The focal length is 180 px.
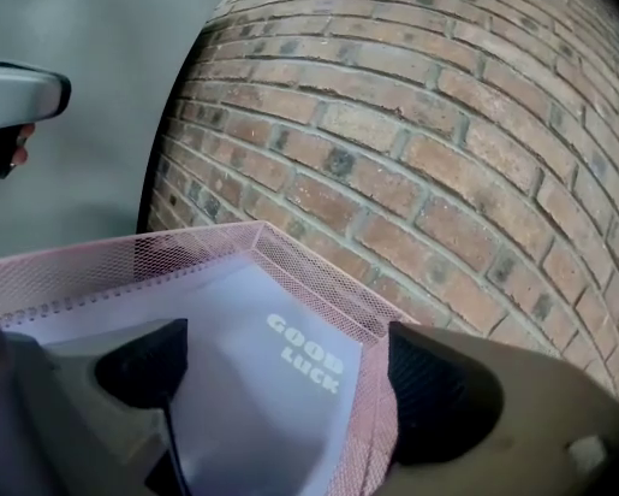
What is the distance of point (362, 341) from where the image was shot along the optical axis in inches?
9.58

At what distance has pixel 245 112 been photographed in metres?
0.276

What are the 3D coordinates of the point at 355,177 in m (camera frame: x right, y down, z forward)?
(0.063, -0.093, 0.234)

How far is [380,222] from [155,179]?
0.647m

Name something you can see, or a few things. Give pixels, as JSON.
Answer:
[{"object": "notebook", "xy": [244, 311]}, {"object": "mesh wall", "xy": [112, 265]}]

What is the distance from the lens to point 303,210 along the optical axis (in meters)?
0.270

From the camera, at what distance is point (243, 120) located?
0.281 meters

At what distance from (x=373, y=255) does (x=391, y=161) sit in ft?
0.406

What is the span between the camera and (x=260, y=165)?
0.931 feet

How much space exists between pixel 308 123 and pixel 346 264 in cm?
21.7

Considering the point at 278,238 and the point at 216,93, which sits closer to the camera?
the point at 278,238

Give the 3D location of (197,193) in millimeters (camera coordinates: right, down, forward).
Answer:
(-256, -126, 358)

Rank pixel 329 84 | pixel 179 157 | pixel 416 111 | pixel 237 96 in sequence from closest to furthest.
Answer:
pixel 416 111
pixel 329 84
pixel 237 96
pixel 179 157

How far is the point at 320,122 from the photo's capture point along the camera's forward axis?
0.768 ft

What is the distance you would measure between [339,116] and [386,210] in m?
0.147

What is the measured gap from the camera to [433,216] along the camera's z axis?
207mm

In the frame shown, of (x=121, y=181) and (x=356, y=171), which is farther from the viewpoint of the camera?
(x=121, y=181)

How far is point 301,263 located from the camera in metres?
0.257
